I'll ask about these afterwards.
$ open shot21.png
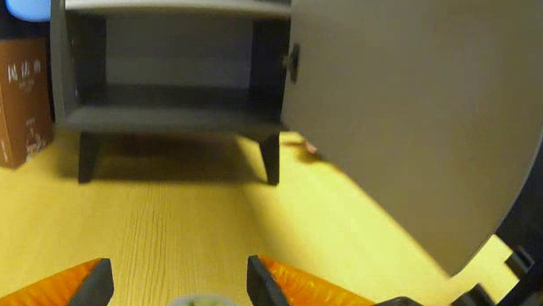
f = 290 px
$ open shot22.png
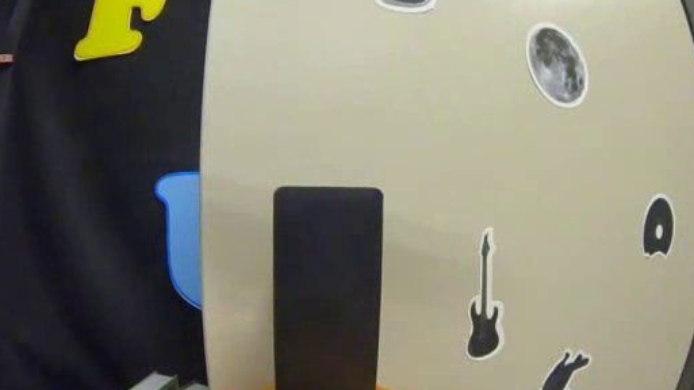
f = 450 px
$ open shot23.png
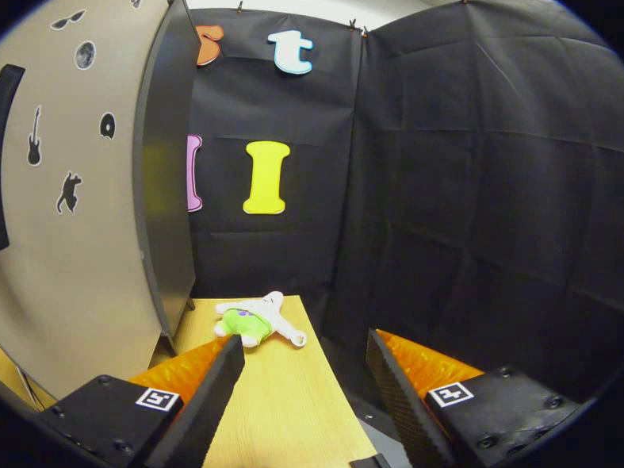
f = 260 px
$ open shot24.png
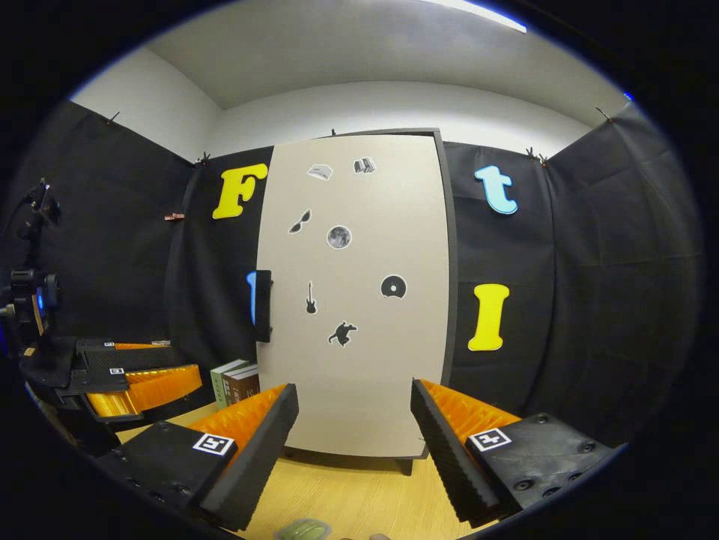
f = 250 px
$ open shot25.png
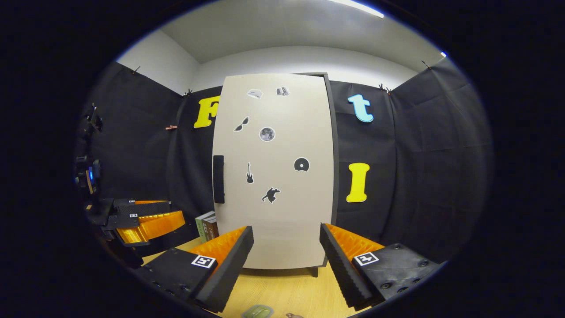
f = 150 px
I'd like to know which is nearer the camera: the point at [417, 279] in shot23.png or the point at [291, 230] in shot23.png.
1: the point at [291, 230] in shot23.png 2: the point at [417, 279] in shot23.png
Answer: 2
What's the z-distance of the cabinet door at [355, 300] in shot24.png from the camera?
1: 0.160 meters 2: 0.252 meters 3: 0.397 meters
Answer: 3
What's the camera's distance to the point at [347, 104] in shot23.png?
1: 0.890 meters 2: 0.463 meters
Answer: 1
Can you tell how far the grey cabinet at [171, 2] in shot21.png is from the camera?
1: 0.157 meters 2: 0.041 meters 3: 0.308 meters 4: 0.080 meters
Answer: 3
